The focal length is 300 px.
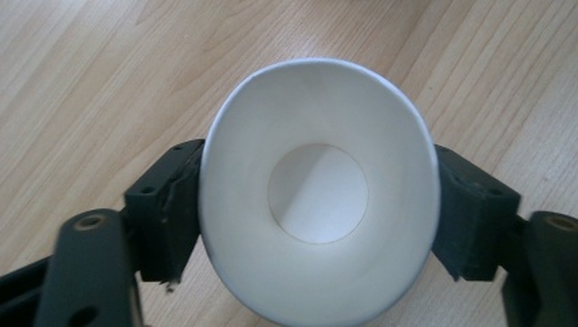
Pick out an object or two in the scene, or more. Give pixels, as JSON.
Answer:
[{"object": "single white paper cup", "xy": [319, 198]}]

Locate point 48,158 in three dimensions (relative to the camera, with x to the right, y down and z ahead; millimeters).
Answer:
(-155, -3, 190)

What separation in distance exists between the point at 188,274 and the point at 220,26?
0.151 metres

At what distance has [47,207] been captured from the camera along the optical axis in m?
0.184

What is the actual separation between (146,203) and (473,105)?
163mm

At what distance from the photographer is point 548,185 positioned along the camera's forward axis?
0.471ft

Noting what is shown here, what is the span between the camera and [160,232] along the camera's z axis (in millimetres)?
68

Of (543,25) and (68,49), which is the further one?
(68,49)

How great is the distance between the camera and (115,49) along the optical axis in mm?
196

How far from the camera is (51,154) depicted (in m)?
0.190

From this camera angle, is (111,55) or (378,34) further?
(111,55)

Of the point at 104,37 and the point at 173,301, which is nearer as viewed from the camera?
the point at 173,301

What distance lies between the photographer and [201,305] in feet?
0.521

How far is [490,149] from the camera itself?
0.494 ft

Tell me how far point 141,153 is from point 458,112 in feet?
0.602

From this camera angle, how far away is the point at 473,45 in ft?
0.528

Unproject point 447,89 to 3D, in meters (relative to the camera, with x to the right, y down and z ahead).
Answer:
(0.087, -0.040, 0.159)

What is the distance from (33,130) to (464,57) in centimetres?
27.1
